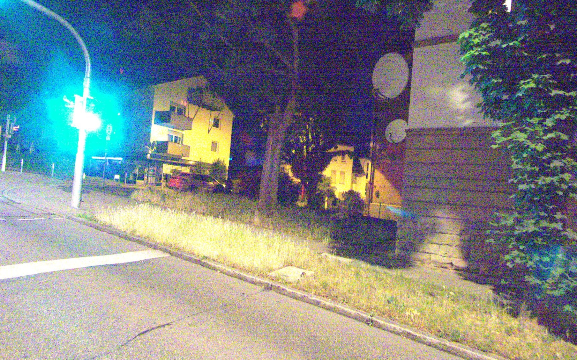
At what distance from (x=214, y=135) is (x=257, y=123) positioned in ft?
47.7

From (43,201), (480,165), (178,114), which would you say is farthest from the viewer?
(178,114)

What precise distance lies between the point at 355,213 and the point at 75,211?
1042cm

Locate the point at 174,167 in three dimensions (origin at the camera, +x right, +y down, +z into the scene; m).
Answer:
(-11.53, -1.21, 31.99)

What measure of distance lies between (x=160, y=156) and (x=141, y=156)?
11.8 feet

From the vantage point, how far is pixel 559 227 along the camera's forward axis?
3.52 metres

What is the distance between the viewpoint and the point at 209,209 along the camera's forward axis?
11.4m

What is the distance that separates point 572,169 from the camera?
3.75 metres

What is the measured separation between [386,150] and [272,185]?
39.0 feet

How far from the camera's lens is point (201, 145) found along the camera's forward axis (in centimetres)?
3456

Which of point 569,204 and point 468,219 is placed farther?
point 468,219

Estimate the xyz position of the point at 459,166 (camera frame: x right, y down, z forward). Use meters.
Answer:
(3.66, -0.27, 6.71)

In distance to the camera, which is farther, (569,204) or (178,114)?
(178,114)

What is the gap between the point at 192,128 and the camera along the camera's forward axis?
110 feet

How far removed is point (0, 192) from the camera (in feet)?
35.7

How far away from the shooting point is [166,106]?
30571 mm

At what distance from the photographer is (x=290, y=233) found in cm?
904

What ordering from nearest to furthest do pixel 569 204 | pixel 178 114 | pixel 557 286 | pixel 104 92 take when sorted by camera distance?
1. pixel 557 286
2. pixel 569 204
3. pixel 178 114
4. pixel 104 92

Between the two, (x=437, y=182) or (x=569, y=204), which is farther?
(x=437, y=182)

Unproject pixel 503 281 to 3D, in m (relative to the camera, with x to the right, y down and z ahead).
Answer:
(4.24, 1.93, 6.16)

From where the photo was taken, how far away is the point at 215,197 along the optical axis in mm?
14805

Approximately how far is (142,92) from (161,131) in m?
4.14

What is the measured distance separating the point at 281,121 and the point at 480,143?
686 centimetres
